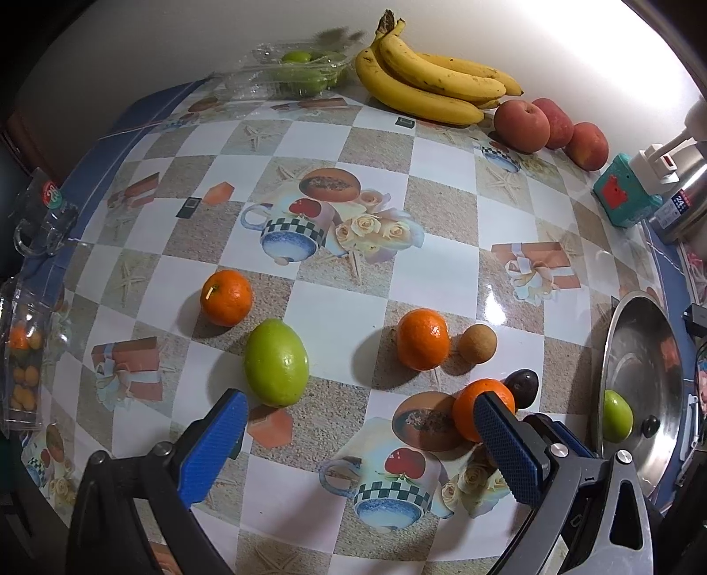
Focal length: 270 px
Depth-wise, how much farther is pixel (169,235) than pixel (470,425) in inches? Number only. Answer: 2.4
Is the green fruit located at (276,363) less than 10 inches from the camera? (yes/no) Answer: Yes
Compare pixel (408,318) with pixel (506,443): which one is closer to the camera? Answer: pixel (506,443)
